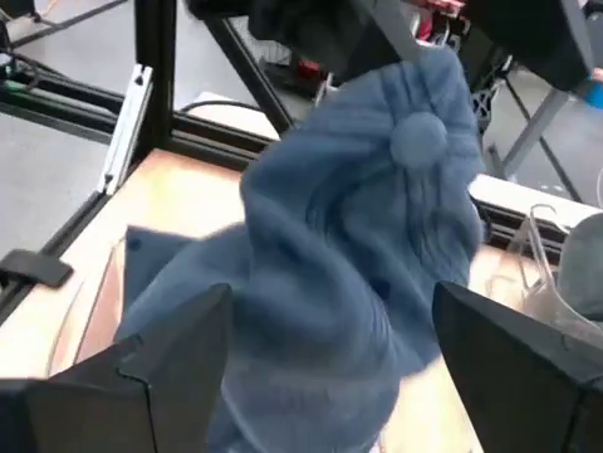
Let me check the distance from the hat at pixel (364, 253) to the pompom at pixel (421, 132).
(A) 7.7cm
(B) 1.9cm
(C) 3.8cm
C

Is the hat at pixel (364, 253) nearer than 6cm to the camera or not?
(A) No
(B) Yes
A

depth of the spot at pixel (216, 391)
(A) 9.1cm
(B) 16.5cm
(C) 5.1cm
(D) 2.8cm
A

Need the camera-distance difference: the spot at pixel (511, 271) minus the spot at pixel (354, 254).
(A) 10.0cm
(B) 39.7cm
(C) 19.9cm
B

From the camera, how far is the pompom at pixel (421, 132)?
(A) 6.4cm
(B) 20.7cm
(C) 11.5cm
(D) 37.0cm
C

